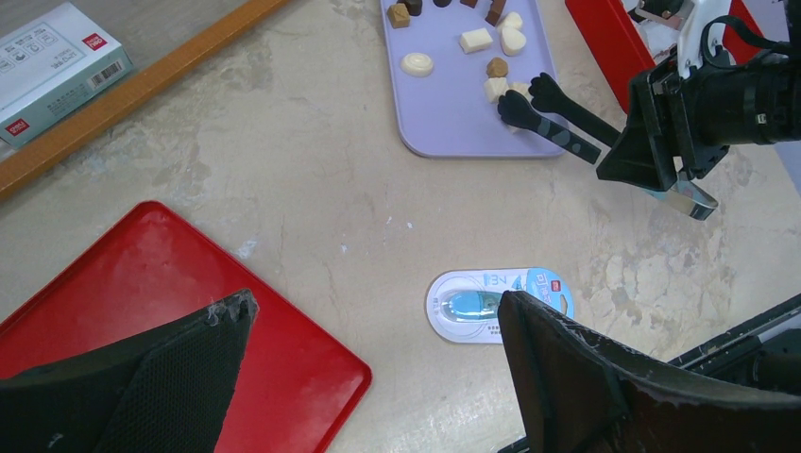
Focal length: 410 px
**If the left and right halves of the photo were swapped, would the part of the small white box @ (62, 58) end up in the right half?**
Yes.

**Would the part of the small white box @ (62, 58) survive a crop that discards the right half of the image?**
Yes.

